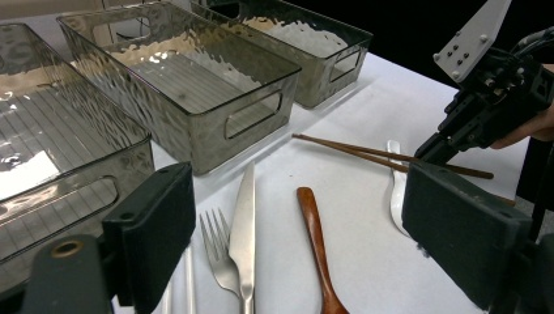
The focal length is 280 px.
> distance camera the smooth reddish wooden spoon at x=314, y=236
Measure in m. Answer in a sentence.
The camera sees the smooth reddish wooden spoon at x=314, y=236 at a depth of 0.243 m.
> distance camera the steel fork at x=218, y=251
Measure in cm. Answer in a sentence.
Along the camera's viewing axis, the steel fork at x=218, y=251 is 22.3 cm out.
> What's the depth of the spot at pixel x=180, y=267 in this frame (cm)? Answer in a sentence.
The distance from the camera to the spot at pixel x=180, y=267 is 21.7 cm.
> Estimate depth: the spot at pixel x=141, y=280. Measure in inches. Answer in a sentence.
Along the camera's viewing axis, the spot at pixel x=141, y=280 is 2.6 in out.
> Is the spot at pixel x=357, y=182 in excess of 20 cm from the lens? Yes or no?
yes
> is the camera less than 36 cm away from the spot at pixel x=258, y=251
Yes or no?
yes
